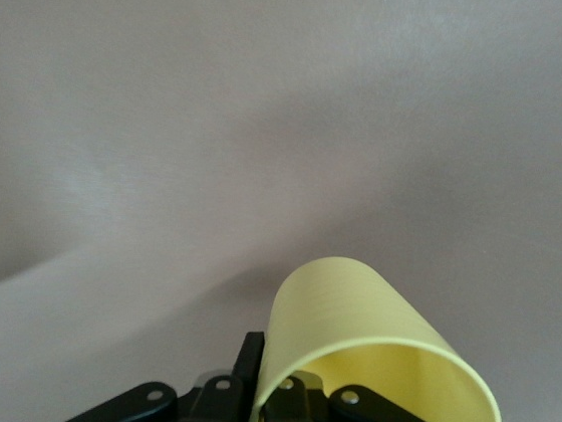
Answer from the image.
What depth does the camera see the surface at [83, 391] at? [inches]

9.3

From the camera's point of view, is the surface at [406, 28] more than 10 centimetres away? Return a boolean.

true

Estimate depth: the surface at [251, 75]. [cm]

22.0

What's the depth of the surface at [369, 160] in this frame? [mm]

235

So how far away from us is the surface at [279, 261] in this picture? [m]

0.238

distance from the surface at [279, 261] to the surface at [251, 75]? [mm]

109

